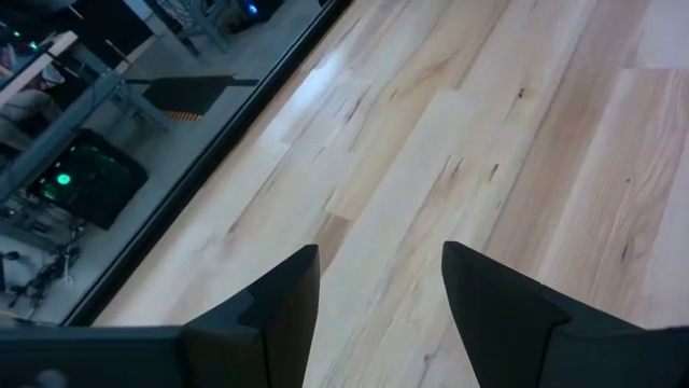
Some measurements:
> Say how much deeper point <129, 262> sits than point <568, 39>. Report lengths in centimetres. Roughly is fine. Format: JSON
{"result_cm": 9}
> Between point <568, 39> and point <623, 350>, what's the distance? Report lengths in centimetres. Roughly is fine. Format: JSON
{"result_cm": 32}
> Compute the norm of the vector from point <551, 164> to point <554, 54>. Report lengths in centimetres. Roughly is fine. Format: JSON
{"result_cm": 11}
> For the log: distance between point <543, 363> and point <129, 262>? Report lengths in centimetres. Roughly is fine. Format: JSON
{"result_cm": 42}
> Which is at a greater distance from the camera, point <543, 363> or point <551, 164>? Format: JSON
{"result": "point <551, 164>"}
